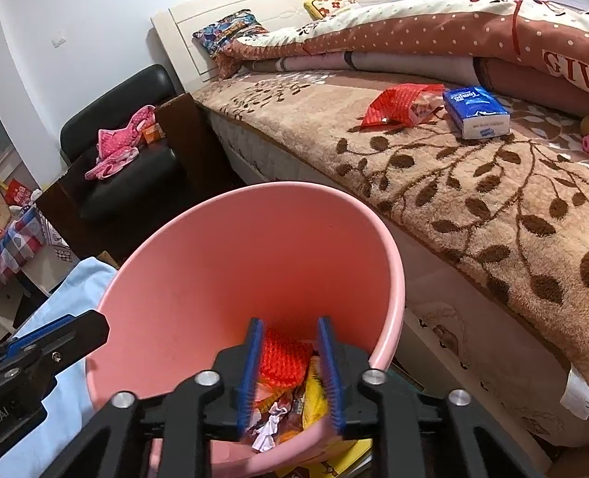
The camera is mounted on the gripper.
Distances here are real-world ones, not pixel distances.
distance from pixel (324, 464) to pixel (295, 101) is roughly 23.2 inches
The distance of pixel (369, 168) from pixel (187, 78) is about 65.4 inches.
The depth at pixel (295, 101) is 20.0 inches.
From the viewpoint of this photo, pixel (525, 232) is 5.8 inches away.
